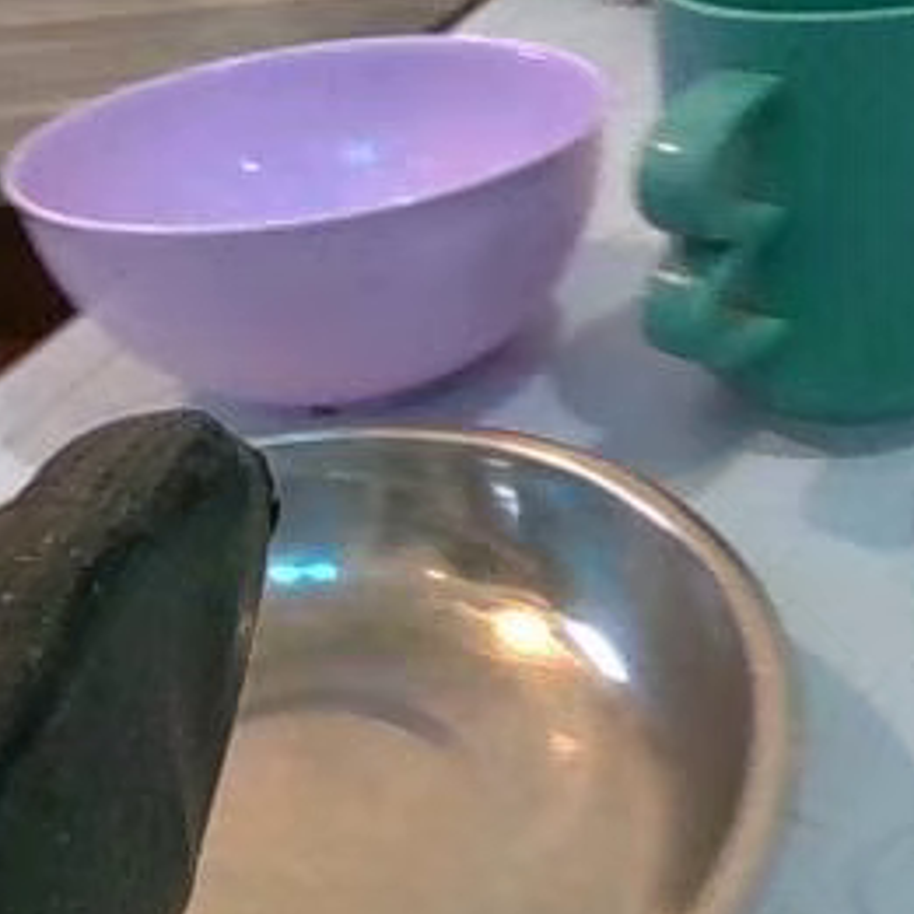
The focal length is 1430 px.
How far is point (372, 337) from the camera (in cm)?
29.5
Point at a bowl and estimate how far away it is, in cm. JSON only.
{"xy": [330, 222], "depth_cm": 27.0}
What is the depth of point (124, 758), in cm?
7.4
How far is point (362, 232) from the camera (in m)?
0.273
